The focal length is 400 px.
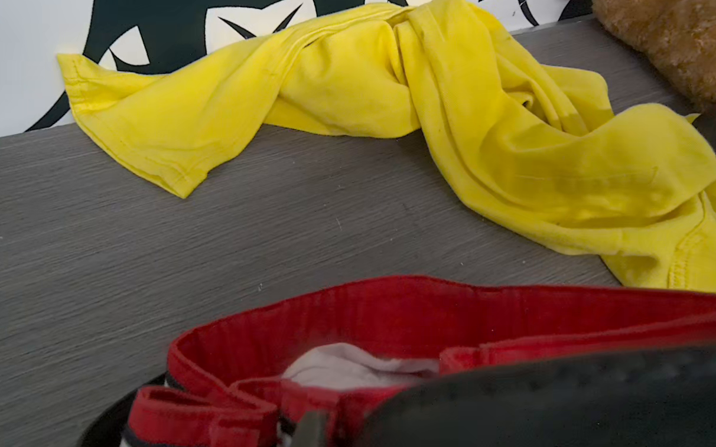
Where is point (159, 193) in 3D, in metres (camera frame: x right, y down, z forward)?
(-0.171, -0.025, 0.331)

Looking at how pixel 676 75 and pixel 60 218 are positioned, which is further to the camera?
pixel 676 75

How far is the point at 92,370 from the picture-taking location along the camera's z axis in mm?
251

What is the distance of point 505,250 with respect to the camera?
1.123 feet

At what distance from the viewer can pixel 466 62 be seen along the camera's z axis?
1.151 ft

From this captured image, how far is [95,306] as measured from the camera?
27.4cm

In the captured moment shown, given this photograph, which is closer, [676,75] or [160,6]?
[160,6]

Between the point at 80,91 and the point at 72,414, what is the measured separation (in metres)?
0.259

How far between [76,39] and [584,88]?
1.564 ft

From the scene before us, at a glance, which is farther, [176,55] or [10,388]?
[176,55]

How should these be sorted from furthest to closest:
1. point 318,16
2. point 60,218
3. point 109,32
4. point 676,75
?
1. point 676,75
2. point 318,16
3. point 109,32
4. point 60,218

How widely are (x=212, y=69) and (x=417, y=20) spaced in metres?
0.195

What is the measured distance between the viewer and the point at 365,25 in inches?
13.94

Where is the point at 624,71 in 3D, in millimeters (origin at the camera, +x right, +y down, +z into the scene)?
(337, -181, 518)

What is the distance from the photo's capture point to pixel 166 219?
12.51 inches

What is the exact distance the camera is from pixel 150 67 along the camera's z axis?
14.72 inches

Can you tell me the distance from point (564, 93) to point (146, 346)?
1.362 feet

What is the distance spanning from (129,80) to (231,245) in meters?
0.187

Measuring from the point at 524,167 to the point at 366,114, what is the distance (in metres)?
0.139

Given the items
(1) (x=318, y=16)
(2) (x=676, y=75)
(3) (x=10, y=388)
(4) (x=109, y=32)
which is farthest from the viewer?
(2) (x=676, y=75)

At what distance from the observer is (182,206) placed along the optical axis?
32.6cm

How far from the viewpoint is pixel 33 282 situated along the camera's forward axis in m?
0.277

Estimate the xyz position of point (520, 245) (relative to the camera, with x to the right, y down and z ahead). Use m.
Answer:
(0.138, 0.017, 0.347)
